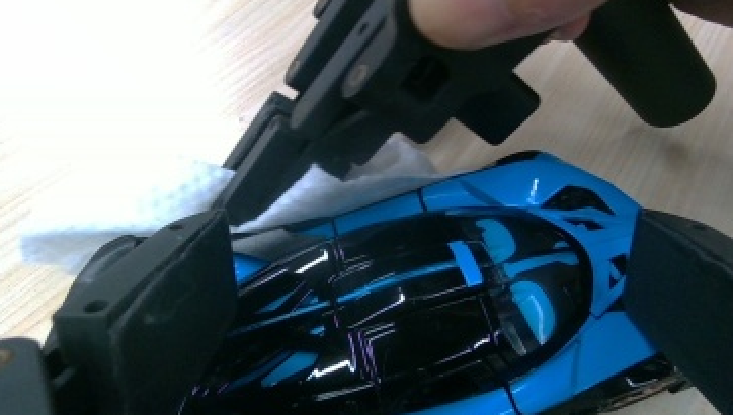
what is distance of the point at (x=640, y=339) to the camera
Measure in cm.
About 9.1 cm.

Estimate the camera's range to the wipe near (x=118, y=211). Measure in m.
About 0.118 m.

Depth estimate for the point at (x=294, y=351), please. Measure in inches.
About 3.7 in.

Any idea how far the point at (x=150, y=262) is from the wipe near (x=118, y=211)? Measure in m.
About 0.061 m.

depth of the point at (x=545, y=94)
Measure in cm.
About 17.5 cm.

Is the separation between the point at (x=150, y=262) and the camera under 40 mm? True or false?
False.

